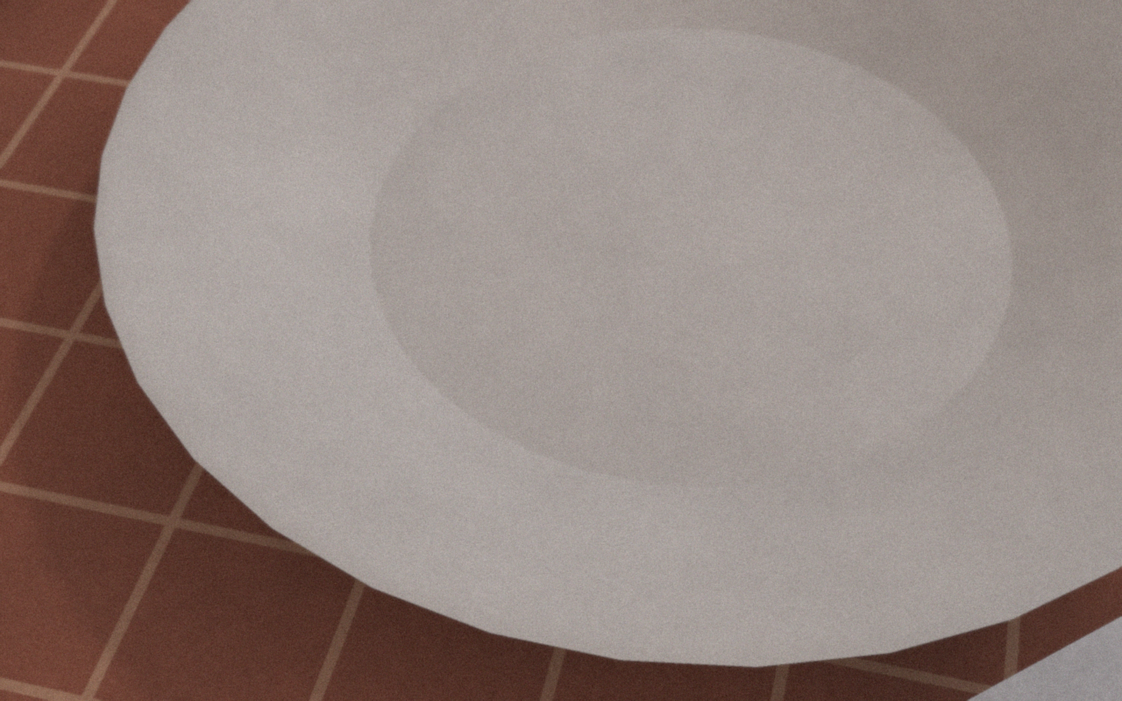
### How far is the plate located at column 643, row 306 from where the picture was taken?
Looks like 27.2 centimetres.

### How far does the camera sit from the spot at column 2, row 214?
The depth is 29.4 centimetres.

### Checking: how far is the spot at column 292, row 181 from my camera right now?
28.5 centimetres.

### How far from the spot at column 1113, row 248 is the plate located at column 643, row 306?
It's about 8.1 centimetres.

### depth of the spot at column 1072, row 447
Estimated at 23.9 centimetres.

### How far away from the viewer does the spot at column 1113, row 248 sit?
That's 27.1 centimetres.

### Which of the spot at column 661, row 682 and the spot at column 326, row 324 is the camera farther from?
The spot at column 326, row 324, I'd say.

